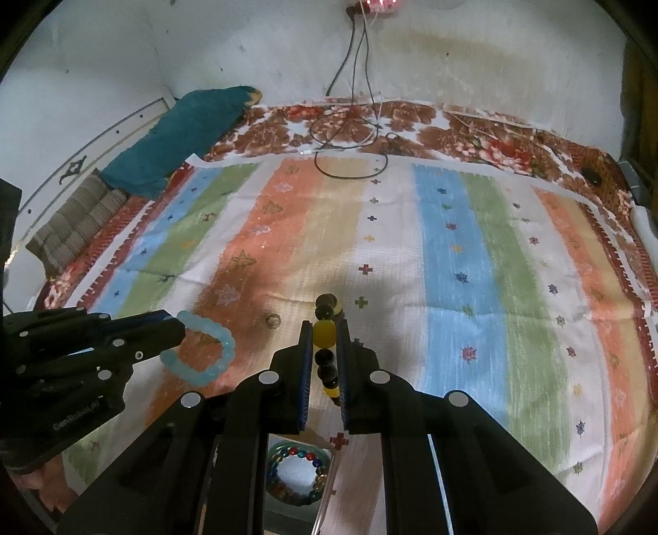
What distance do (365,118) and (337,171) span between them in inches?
12.93

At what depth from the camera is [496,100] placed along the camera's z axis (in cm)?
58.8

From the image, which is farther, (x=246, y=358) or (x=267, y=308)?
(x=267, y=308)

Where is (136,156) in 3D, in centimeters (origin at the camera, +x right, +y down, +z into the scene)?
(-61.8, -36.5, 58.2)

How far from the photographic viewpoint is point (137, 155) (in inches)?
22.93

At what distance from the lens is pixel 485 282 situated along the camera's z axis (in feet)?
1.029

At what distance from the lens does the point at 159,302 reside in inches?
13.34

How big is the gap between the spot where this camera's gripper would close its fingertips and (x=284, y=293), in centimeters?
21.9

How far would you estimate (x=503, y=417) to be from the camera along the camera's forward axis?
0.642ft

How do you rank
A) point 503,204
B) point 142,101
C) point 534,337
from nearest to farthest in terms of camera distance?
1. point 534,337
2. point 503,204
3. point 142,101

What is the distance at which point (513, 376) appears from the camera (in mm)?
223

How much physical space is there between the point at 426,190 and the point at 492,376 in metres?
0.370

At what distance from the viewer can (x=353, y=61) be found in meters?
0.645

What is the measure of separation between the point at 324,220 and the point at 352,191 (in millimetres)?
102

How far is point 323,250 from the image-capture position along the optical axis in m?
0.385

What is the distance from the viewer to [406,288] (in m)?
0.322

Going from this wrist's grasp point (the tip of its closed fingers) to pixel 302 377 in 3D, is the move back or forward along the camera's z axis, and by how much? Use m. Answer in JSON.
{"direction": "back", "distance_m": 0.050}

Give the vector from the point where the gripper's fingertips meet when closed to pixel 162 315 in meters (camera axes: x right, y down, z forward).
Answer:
(-0.106, -0.008, 0.005)

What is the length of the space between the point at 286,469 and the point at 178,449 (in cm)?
21.3

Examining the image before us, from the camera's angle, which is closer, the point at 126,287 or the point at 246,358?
the point at 246,358

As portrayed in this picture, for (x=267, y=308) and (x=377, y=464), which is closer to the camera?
(x=377, y=464)

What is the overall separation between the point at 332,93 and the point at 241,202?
604 millimetres

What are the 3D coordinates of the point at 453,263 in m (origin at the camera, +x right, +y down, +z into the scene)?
(0.186, -0.009, 0.342)

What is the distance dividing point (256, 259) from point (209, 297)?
0.309 feet

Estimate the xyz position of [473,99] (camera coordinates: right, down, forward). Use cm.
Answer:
(50.5, -59.0, 62.3)

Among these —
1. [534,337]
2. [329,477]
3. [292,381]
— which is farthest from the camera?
[534,337]

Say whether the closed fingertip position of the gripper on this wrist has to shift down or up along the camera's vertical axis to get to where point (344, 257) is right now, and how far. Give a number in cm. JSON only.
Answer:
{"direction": "up", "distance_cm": 5.4}
